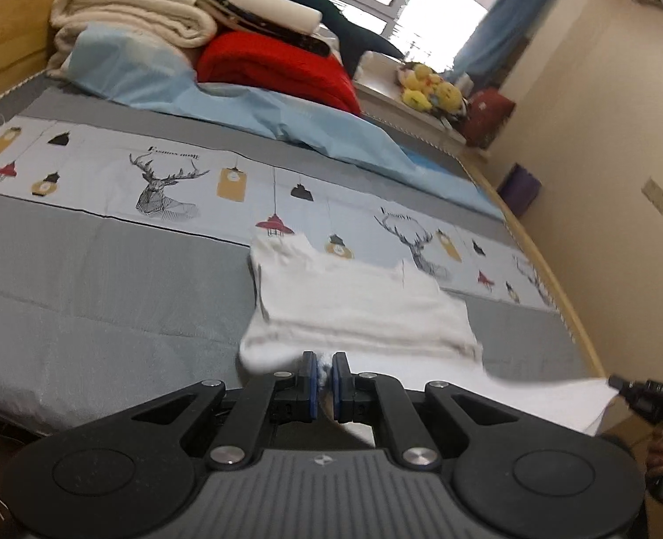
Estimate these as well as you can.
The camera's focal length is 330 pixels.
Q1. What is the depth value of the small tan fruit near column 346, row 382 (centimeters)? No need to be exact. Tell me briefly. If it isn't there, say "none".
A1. none

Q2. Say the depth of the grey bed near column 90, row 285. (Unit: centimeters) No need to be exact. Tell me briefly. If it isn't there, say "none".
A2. I'd say 38 cm.

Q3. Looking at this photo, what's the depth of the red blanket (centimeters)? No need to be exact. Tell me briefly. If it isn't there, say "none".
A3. Maybe 85 cm.

